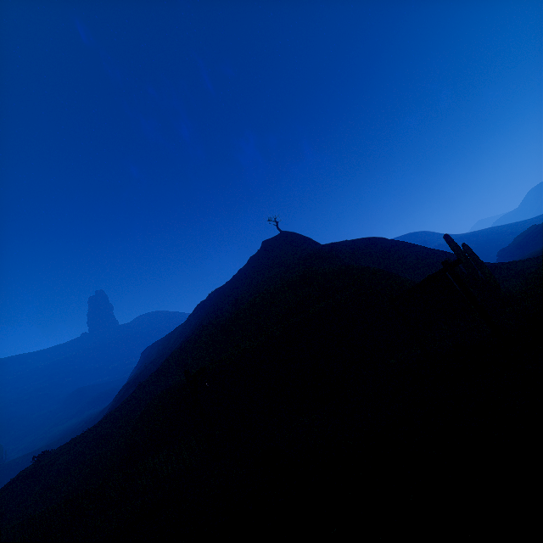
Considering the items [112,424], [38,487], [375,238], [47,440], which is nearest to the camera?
[38,487]

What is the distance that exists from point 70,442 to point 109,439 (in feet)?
22.6

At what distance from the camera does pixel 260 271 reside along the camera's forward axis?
4038cm

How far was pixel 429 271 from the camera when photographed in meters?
27.8

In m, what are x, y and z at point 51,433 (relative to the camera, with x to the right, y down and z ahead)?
(-58.49, 43.16, 72.12)

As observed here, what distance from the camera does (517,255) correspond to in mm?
67000

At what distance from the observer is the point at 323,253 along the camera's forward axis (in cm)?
2931

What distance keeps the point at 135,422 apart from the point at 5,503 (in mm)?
12340

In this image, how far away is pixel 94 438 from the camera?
74.6 ft

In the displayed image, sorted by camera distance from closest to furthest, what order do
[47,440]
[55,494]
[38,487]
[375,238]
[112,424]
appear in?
1. [55,494]
2. [38,487]
3. [112,424]
4. [375,238]
5. [47,440]

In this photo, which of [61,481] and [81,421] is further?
[81,421]

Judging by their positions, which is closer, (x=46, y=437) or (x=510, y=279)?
(x=510, y=279)

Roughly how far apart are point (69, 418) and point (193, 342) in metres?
84.3

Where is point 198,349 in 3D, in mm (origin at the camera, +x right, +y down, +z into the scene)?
(-5774, 6107, 21359)

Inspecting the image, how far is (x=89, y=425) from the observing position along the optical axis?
5884cm

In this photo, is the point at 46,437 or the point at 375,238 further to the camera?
the point at 46,437

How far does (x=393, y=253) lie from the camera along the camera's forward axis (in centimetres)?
3291

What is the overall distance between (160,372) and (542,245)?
83054mm

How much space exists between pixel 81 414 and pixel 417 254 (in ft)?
320

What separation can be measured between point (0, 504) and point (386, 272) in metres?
30.0

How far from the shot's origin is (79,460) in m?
20.3

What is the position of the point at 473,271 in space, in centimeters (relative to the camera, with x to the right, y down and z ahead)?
(1061, -2, 1423)

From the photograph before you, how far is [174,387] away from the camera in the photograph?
1565 cm
